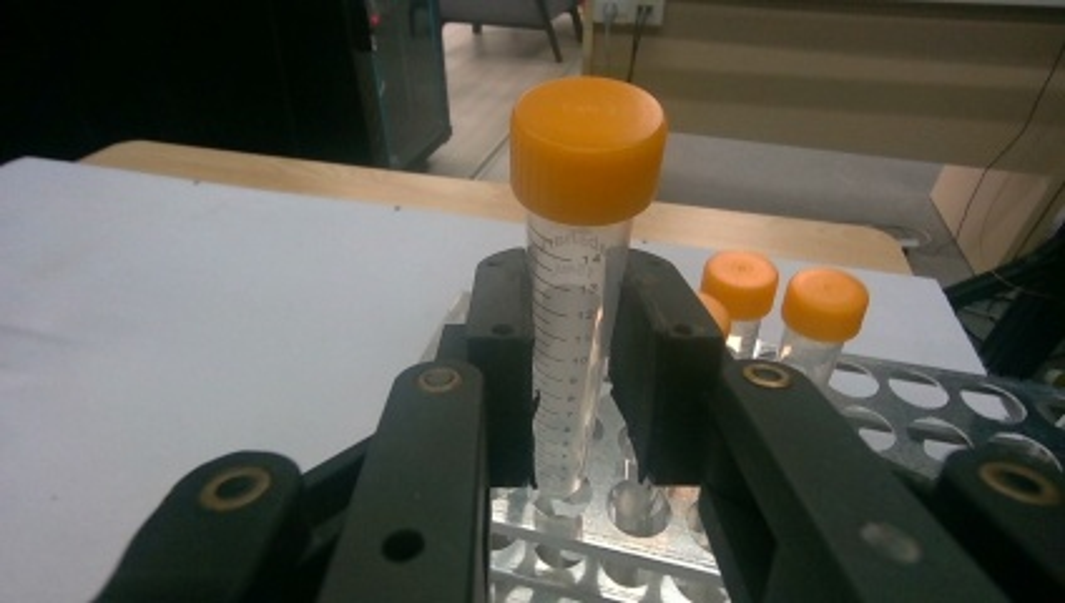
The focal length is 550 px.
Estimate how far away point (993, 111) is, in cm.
121.8
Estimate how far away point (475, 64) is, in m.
3.20
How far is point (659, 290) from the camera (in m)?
0.09
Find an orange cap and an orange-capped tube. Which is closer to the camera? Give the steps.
Orange cap: at (586, 119), depth ≈ 6.2 cm
Orange-capped tube: at (827, 295), depth ≈ 14.7 cm
Compare the depths: 6.2 < 14.7
Answer: orange cap
